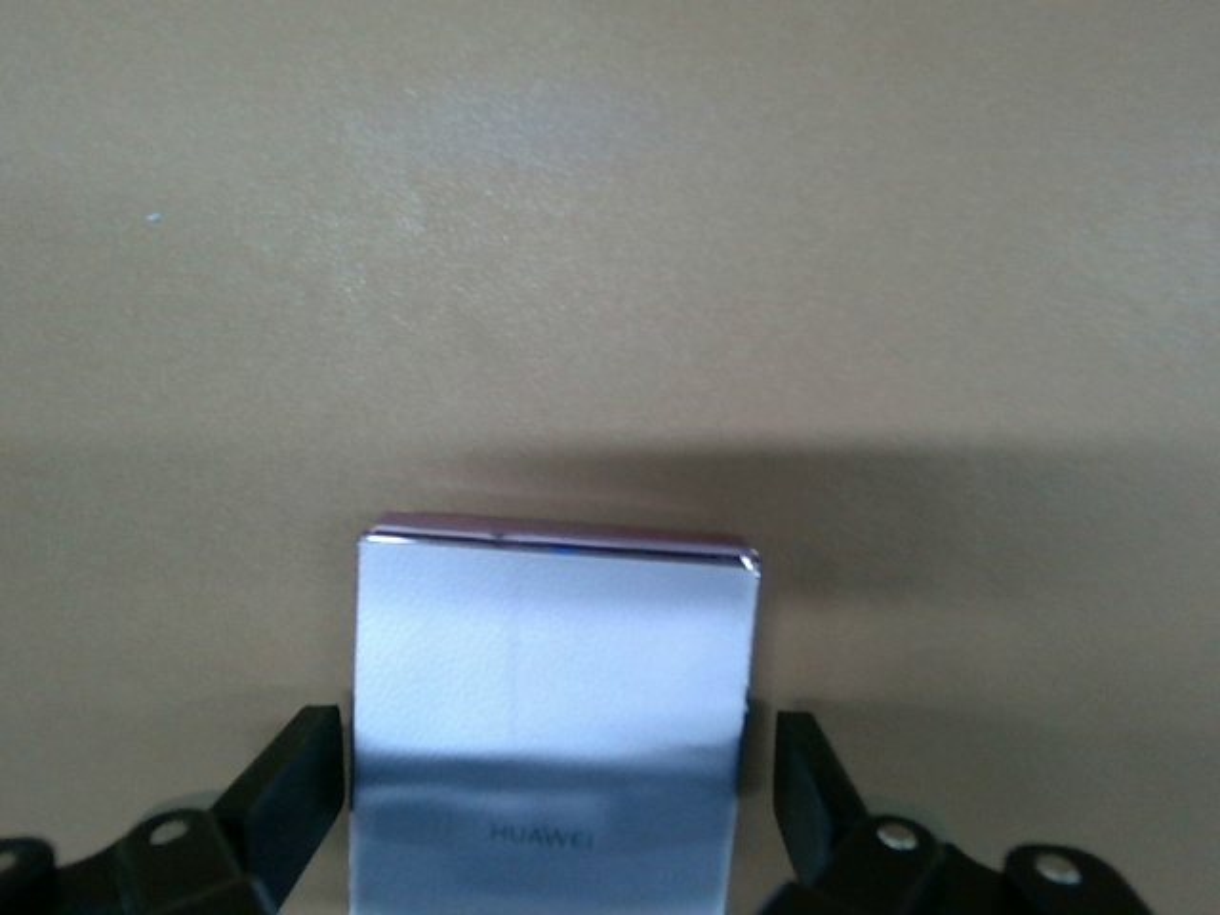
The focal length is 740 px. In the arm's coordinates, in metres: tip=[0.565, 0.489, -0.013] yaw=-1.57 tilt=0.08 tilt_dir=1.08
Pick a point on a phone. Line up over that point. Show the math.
Phone: pixel (553, 717)
Going straight down, the gripper lands at: (566, 729)
Offset right in the picture ≈ 0.001 m
Offset up in the picture ≈ 0.013 m
Picture right, in the arm's axes = (cos(yaw), sin(yaw)) = (cos(-1.57), sin(-1.57)) = (0.001, -1.000)
Picture up, in the arm's axes = (-sin(yaw), cos(yaw)) = (1.000, 0.001)
Move = offset right · picture right + offset up · picture up = 0.001 · (0.001, -1.000) + 0.013 · (1.000, 0.001) = (0.013, -0.001) m
Target = tip + move = (0.565, 0.489) + (0.013, -0.001) = (0.578, 0.488) m
Length of the move = √(0.013² + (-0.001)²) = 0.013 m
Already lined up (within 0.02 m)? 0.013 < 0.02, so yes
